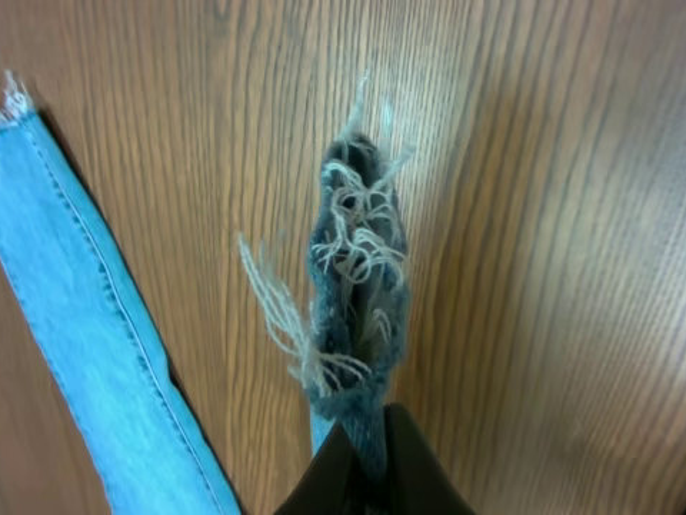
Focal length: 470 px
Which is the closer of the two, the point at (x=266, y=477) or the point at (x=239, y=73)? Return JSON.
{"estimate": "point at (x=239, y=73)"}
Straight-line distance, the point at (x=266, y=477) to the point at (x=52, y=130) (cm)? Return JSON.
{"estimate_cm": 35.8}
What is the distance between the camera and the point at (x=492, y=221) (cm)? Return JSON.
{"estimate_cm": 28.1}
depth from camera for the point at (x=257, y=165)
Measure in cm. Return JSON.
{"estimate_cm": 32.7}
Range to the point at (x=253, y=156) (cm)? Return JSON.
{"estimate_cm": 32.5}
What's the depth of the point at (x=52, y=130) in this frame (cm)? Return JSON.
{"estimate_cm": 38.5}
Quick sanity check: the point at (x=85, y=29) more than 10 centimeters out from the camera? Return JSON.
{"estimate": true}
